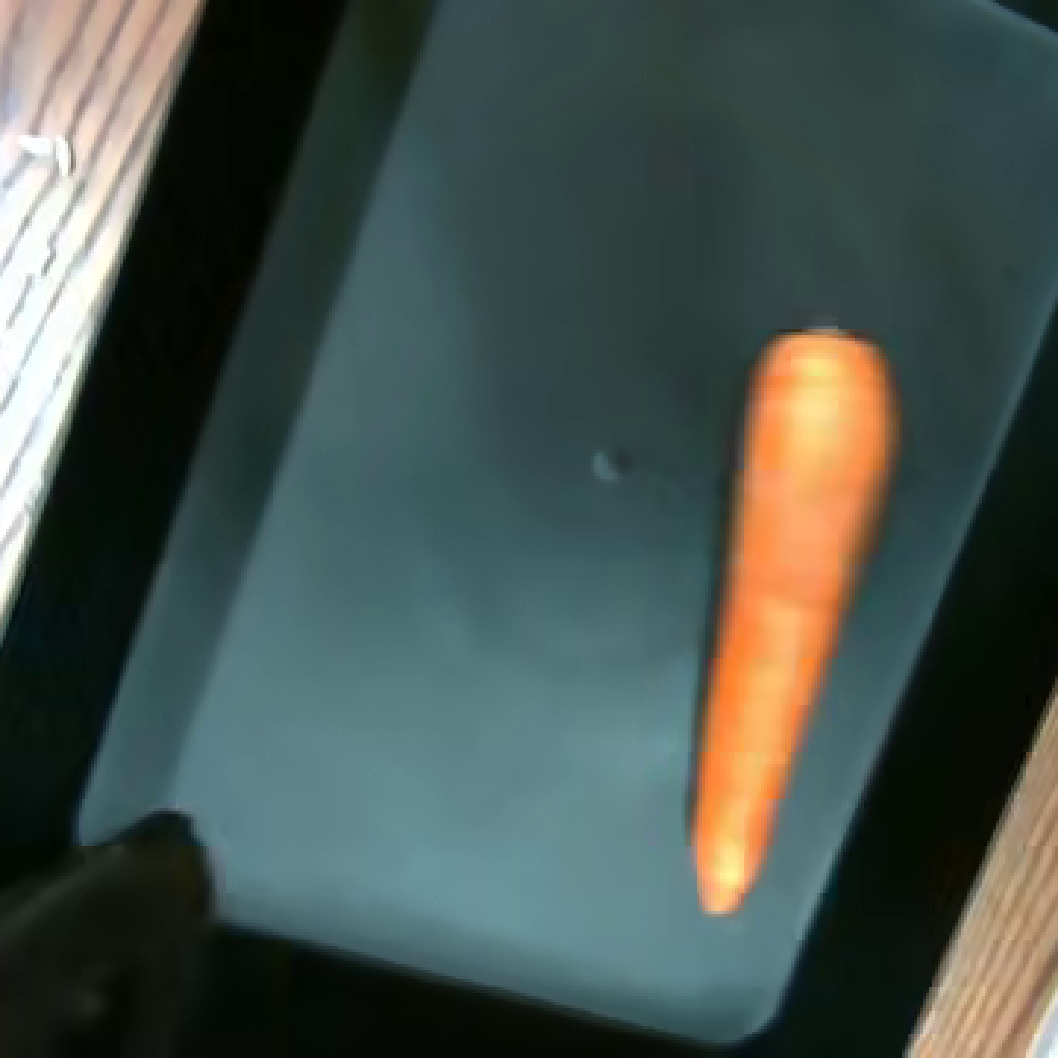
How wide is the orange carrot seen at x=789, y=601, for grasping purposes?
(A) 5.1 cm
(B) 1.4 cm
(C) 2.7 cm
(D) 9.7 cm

(C)

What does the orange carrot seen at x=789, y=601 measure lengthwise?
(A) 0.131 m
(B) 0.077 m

(A)

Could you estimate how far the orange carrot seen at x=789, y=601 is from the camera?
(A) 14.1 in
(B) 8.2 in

(B)

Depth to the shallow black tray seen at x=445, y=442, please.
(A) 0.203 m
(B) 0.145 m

(A)

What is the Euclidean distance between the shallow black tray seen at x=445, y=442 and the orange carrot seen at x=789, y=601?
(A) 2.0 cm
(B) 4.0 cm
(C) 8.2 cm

(C)

